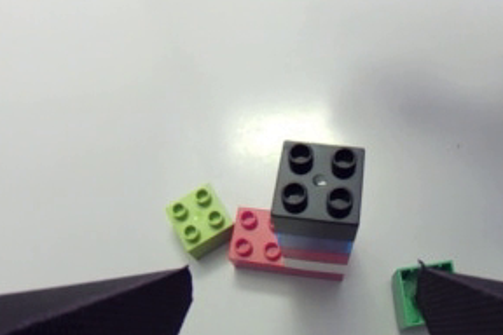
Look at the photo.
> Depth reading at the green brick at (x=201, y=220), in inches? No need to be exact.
9 inches
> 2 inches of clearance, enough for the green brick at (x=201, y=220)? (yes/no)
Yes
